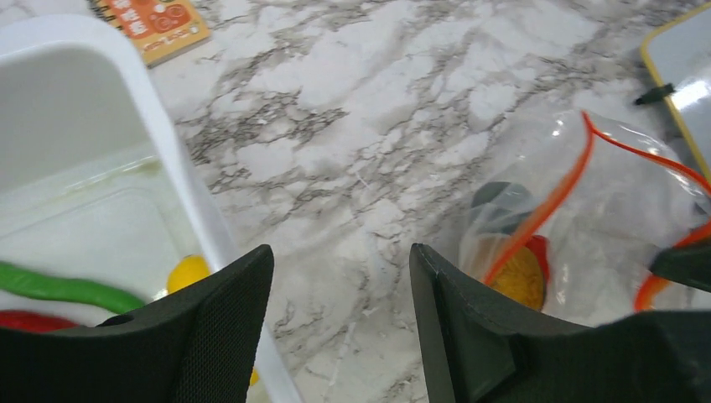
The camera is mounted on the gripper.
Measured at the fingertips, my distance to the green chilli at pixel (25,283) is 30.9 centimetres.
